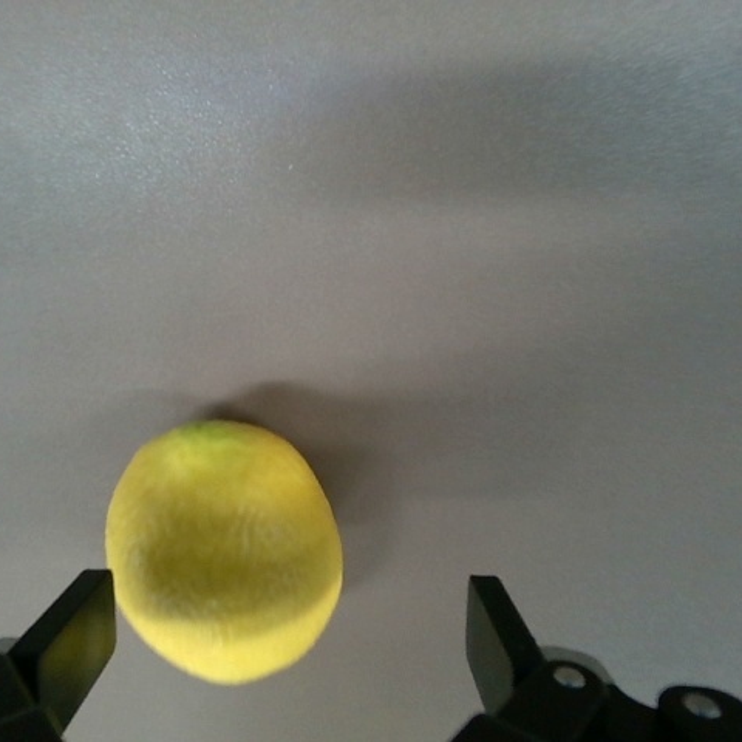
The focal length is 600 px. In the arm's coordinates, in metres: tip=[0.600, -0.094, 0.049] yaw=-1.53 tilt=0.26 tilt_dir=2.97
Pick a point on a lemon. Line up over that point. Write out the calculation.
Lemon: pixel (223, 547)
Spot straight below the gripper: (291, 604)
Gap right in the picture ≈ -0.017 m
Gap up in the picture ≈ 0.020 m
Picture right, in the arm's axes = (cos(yaw), sin(yaw)) = (cos(-1.53), sin(-1.53)) = (0.041, -0.999)
Picture up, in the arm's axes = (-sin(yaw), cos(yaw)) = (0.999, 0.041)
Move = gap right · picture right + gap up · picture up = -0.017 · (0.041, -0.999) + 0.020 · (0.999, 0.041) = (0.019, 0.018) m
Goal = tip + move = (0.600, -0.094) + (0.019, 0.018) = (0.619, -0.076) m
Length of the move = √(0.019² + 0.018²) = 0.026 m
Lined up to begin with (within 0.02 m)? 0.026 ≥ 0.02, so no
